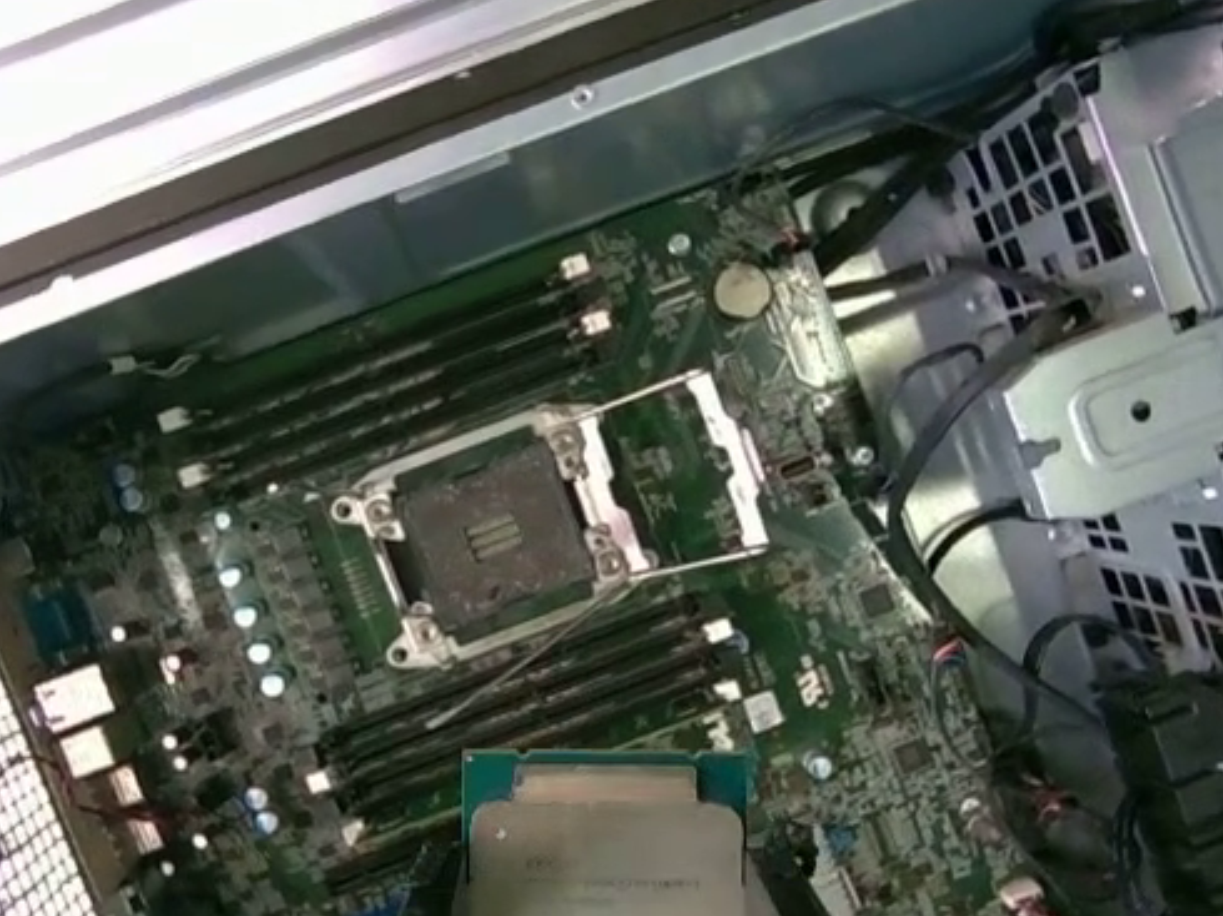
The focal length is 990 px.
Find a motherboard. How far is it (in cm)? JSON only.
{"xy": [537, 505], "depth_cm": 35.5}
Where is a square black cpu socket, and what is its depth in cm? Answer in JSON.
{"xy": [492, 530], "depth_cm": 35.5}
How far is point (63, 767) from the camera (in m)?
0.329
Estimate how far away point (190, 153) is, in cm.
37.2
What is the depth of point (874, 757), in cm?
36.3
